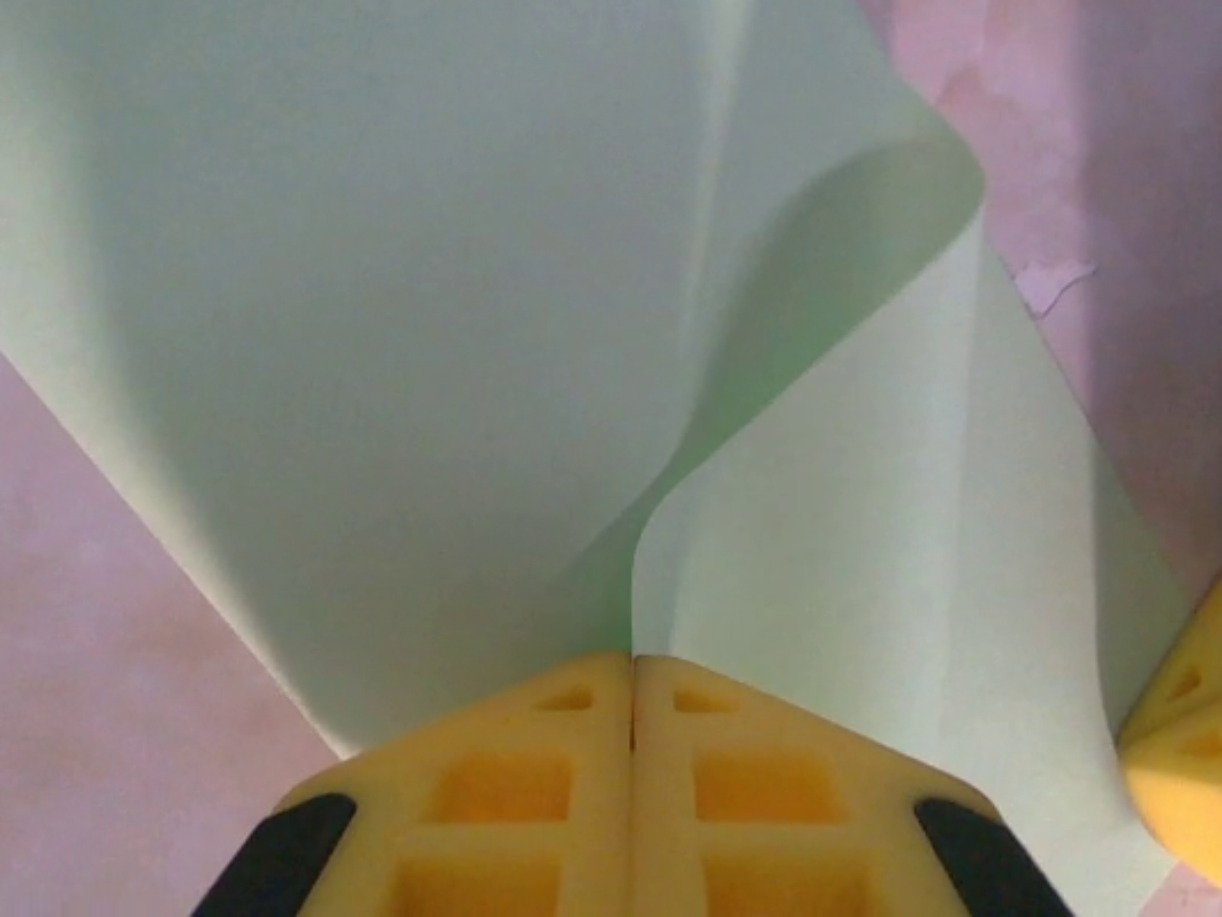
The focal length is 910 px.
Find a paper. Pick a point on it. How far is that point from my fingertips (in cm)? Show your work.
Where the fingertips would meet: pixel (633, 703), depth ≈ 9.4 cm
Paper: pixel (444, 194), depth ≈ 9.3 cm
Forward = object depth - fingertip depth = 9.3 - 9.4 = -0.1 cm
Right of the fingertips ≈ -2.0 cm
Down from the fingertips ≈ -5.3 cm
Total distance = sqrt(forward^2 + right^2 + down^2) = sqrt((-0.1)^2 + (-2.0)^2 + (-5.3)^2) = 5.7 cm
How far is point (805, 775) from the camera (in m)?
0.072
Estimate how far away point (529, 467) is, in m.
0.096
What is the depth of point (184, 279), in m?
0.084
